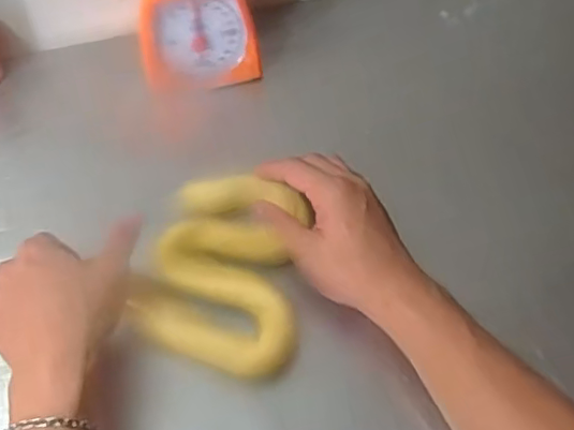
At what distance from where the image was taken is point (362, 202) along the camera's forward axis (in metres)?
0.47

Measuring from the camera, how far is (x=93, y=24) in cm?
64.8

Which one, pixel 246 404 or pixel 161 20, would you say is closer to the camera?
pixel 246 404

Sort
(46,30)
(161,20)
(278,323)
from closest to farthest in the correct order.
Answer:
(278,323) < (161,20) < (46,30)

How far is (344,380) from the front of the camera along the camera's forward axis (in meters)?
0.46

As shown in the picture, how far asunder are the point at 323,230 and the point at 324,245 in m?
0.01

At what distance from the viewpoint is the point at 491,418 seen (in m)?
0.41

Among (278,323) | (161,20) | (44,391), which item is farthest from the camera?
(161,20)

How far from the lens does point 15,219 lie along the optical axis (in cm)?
54.8

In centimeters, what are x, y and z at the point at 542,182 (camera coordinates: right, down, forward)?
(22.6, -3.2, 58.8)

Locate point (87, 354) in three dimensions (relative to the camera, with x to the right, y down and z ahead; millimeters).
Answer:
(-131, 90, 382)

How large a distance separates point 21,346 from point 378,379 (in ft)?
0.83

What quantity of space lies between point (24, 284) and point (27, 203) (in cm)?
18.6

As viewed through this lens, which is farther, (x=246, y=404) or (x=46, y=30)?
(x=46, y=30)

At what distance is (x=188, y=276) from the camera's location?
1.523 feet

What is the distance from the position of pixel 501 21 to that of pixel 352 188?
0.35 meters

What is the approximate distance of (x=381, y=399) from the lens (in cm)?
45.6

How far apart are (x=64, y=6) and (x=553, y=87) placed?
515mm

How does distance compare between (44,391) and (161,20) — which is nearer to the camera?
(44,391)

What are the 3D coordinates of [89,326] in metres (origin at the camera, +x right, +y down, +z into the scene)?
(-0.132, 0.073, 0.389)

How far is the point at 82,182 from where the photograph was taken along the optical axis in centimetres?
60.4

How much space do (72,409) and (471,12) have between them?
57.9cm

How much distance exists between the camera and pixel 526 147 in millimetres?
612
